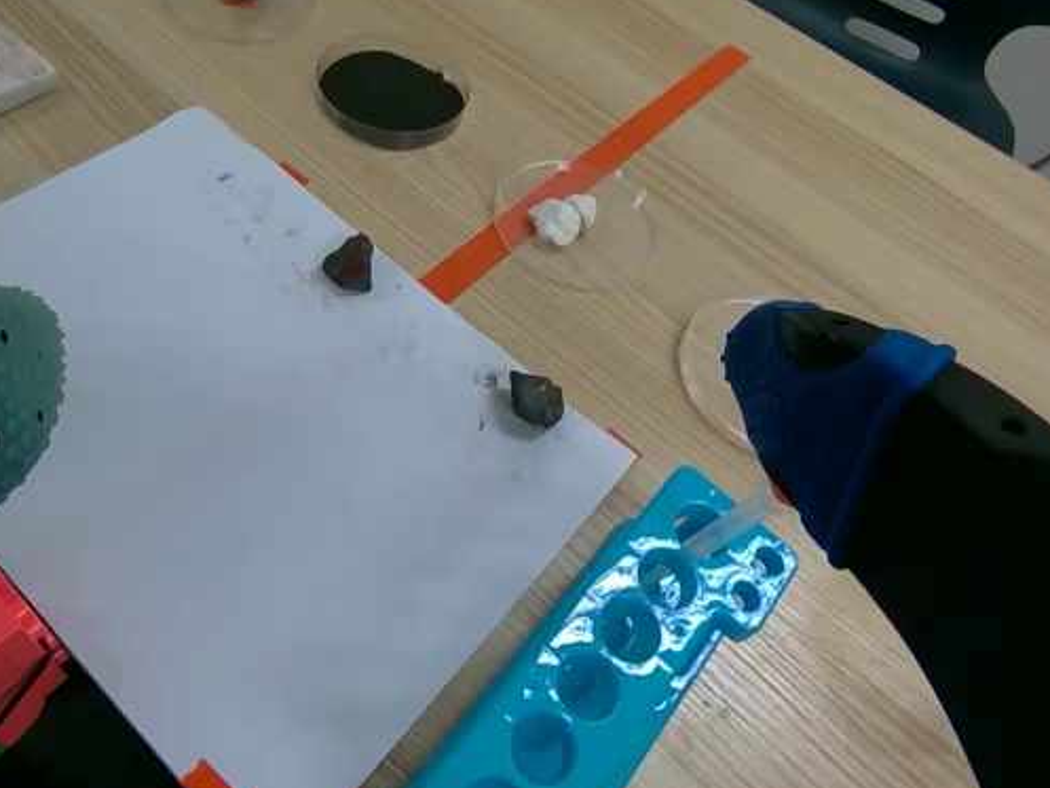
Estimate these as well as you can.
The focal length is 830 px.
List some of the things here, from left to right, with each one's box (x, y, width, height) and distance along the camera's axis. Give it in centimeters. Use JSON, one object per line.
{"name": "clear petri dish", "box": [315, 34, 156, 116], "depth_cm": 48.2}
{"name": "dark rock", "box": [321, 234, 53, 60], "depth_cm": 38.8}
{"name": "clear petri dish", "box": [494, 161, 163, 128], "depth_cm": 44.7}
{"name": "dark rock", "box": [509, 370, 55, 59], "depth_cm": 36.1}
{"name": "white rock", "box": [528, 199, 55, 48], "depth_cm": 43.1}
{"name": "clear petri dish", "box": [678, 298, 91, 152], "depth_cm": 41.2}

